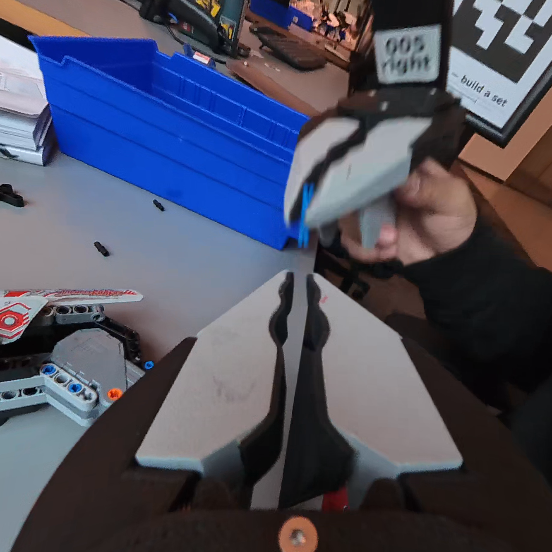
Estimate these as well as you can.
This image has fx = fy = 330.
depth reading for the surface at x=467, y=64 = 23 inches.
farther one between the surface at x=363, y=286 and the surface at x=207, y=38 = The surface at x=363, y=286.
Euclidean distance the surface at x=363, y=286 to the surface at x=229, y=336 = 49 inches.
range to the surface at x=63, y=242 = 12 inches.
the surface at x=347, y=367 / the surface at x=467, y=64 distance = 28 inches.
d(the surface at x=258, y=277, the surface at x=63, y=242) = 7 inches.
